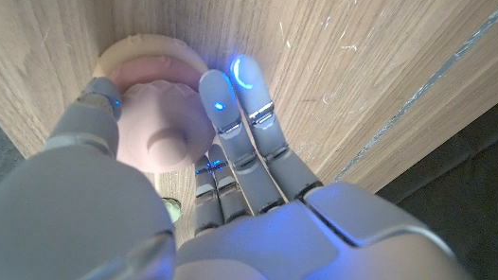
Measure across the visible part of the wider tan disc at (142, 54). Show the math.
Physical span ≈ 6.1 cm
Edges: (99, 56), (195, 52)
Apparent span = √((195 - 99)² + (56 - 52)²) = 96 px
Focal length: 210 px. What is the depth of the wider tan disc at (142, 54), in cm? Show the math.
Distance = focal length × physical span / apparent span = 210 × 6.1 / 96 = 13.3 cm
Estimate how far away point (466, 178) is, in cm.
43.9
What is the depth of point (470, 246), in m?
0.440
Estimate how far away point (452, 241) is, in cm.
46.6
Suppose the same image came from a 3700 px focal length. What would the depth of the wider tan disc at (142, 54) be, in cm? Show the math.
Distance = focal length × physical span / apparent span = 3700 × 6.1 / 96 = 235.1 cm
